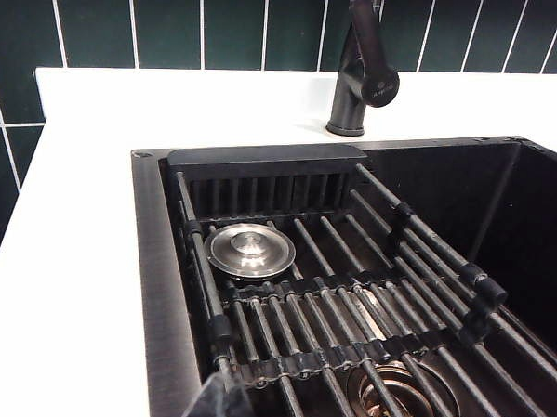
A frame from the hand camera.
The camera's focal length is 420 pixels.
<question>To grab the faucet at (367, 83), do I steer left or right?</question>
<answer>That's right.</answer>
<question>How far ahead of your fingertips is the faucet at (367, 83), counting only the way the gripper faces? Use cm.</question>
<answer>38.8 cm along the approach axis.</answer>
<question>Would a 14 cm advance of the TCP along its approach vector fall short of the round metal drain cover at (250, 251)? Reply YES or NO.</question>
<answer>YES.</answer>
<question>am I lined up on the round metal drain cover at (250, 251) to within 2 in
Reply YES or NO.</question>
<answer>NO.</answer>
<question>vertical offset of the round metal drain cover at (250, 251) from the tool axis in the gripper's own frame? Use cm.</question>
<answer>Shift 12.7 cm down.</answer>
